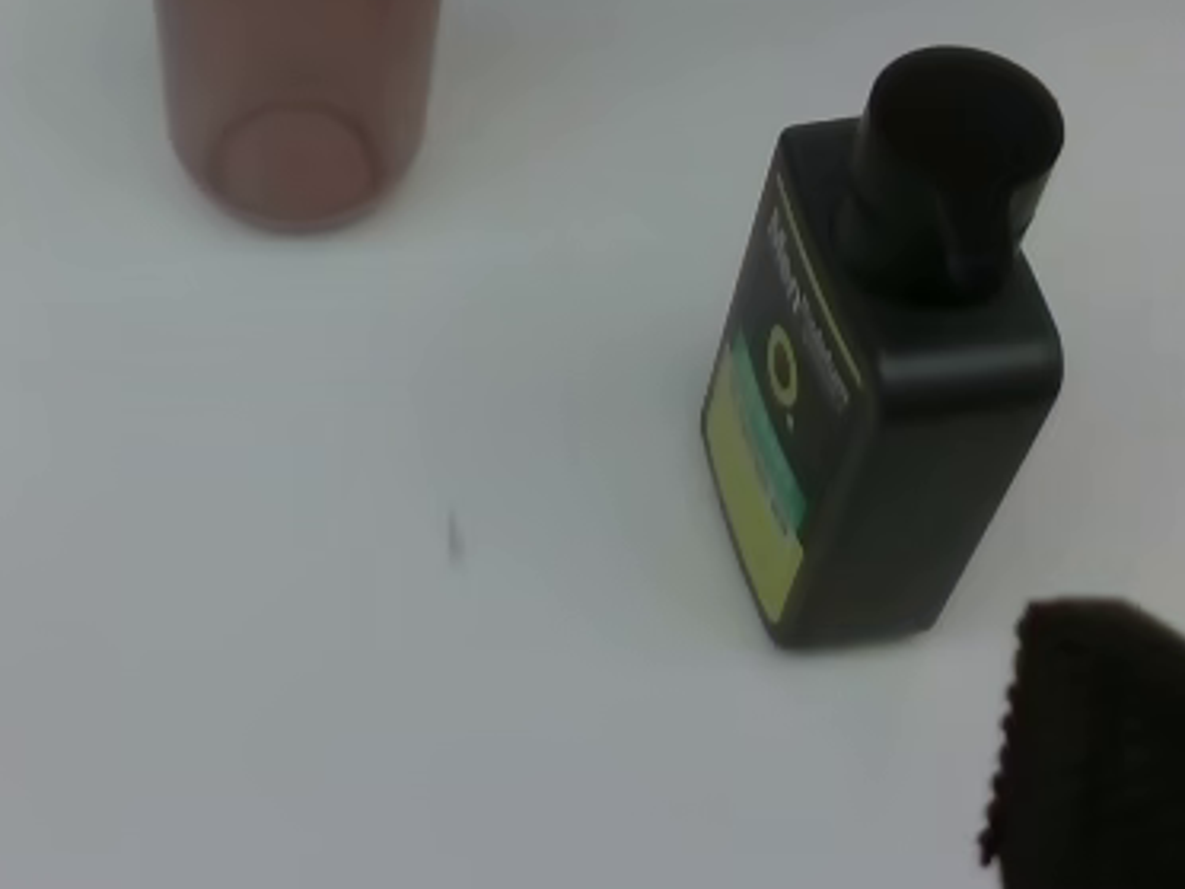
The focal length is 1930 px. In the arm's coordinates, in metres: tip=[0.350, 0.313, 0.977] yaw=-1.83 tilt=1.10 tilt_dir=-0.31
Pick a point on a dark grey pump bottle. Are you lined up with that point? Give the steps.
Dark grey pump bottle: pixel (887, 374)
Spot straight below the gripper: below the picture
Offset right in the picture ≈ 0.108 m
Offset up in the picture ≈ 0.133 m
Picture right, in the arm's axes = (cos(yaw), sin(yaw)) = (cos(-1.83), sin(-1.83)) = (-0.256, -0.967)
Picture up, in the arm's axes = (-sin(yaw), cos(yaw)) = (0.967, -0.256)
Move = offset right × picture right + offset up × picture up = 0.108 × (-0.256, -0.967) + 0.133 × (0.967, -0.256) = (0.101, -0.138) m
Target = tip + move = (0.350, 0.313) + (0.101, -0.138) = (0.451, 0.175) m
Distance to move = √(0.101² + (-0.138)²) = 0.171 m
Lined up (within 0.02 m)? 0.171 ≥ 0.02, so no
